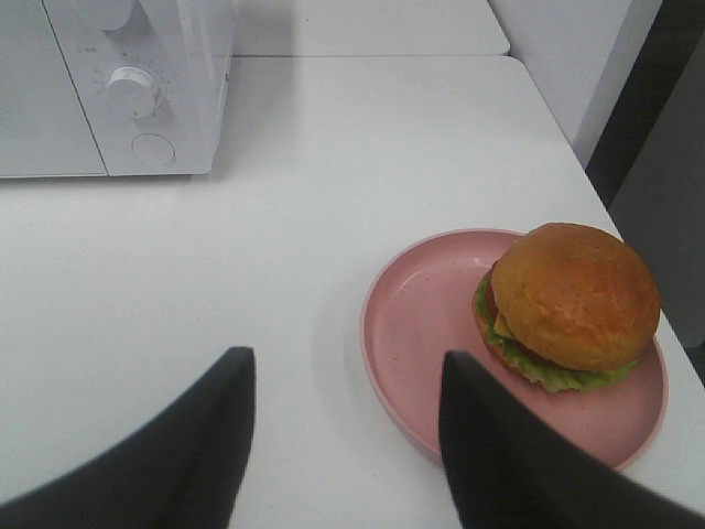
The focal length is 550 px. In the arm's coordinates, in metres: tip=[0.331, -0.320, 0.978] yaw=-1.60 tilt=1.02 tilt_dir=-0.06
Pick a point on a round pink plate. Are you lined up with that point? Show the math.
Round pink plate: pixel (419, 331)
Going straight down, the gripper lands: below the image
Gap right in the image ≈ 0.067 m
Gap up in the image ≈ 0.148 m
Image right, in the arm's axes = (cos(yaw), sin(yaw)) = (cos(-1.60), sin(-1.60)) = (-0.029, -1.000)
Image up, in the arm's axes = (-sin(yaw), cos(yaw)) = (1.000, -0.029)
Move = gap right × image right + gap up × image up = 0.067 × (-0.029, -1.000) + 0.148 × (1.000, -0.029) = (0.146, -0.071) m
New position = tip + move = (0.331, -0.320) + (0.146, -0.071) = (0.477, -0.391) m
Distance to move = √(0.146² + (-0.071)²) = 0.162 m
Lined up (within 0.02 m)? 0.162 ≥ 0.02, so no
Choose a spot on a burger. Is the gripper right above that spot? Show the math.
Burger: pixel (573, 303)
Going straight down, the gripper lands: below the image
Gap right in the image ≈ 0.143 m
Gap up in the image ≈ 0.123 m
Image right, in the arm's axes = (cos(yaw), sin(yaw)) = (cos(-1.60), sin(-1.60)) = (-0.029, -1.000)
Image up, in the arm's axes = (-sin(yaw), cos(yaw)) = (1.000, -0.029)
Move = gap right × image right + gap up × image up = 0.143 × (-0.029, -1.000) + 0.123 × (1.000, -0.029) = (0.119, -0.147) m
New position = tip + move = (0.331, -0.320) + (0.119, -0.147) = (0.450, -0.467) m
Distance to move = √(0.119² + (-0.147)²) = 0.189 m
Lined up (within 0.02 m)? 0.189 ≥ 0.02, so no
